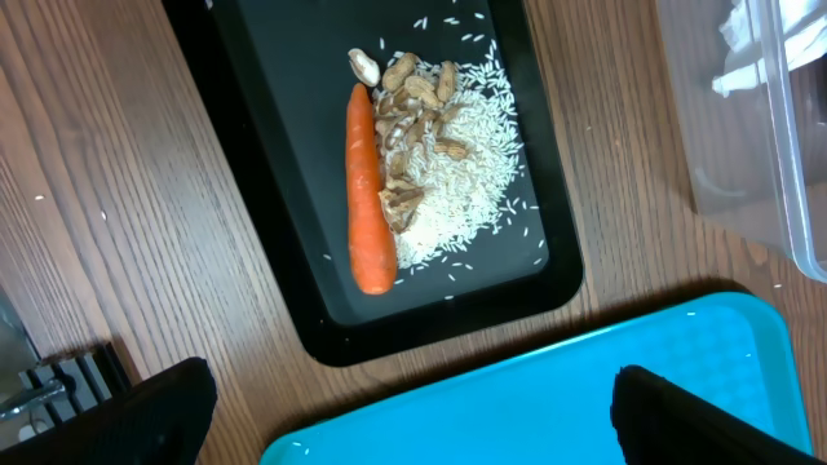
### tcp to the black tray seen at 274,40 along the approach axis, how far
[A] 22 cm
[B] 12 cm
[A] 22 cm

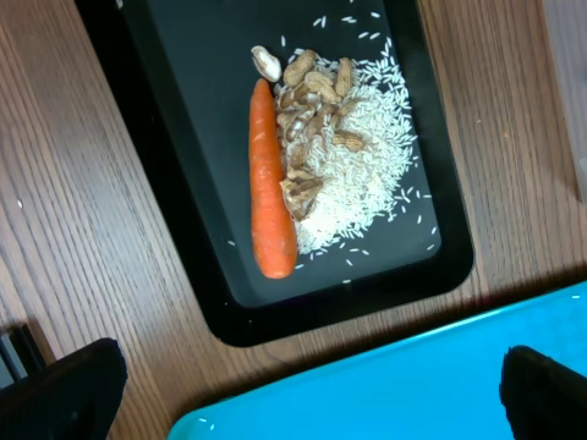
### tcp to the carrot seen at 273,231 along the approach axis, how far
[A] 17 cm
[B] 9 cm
[A] 17 cm

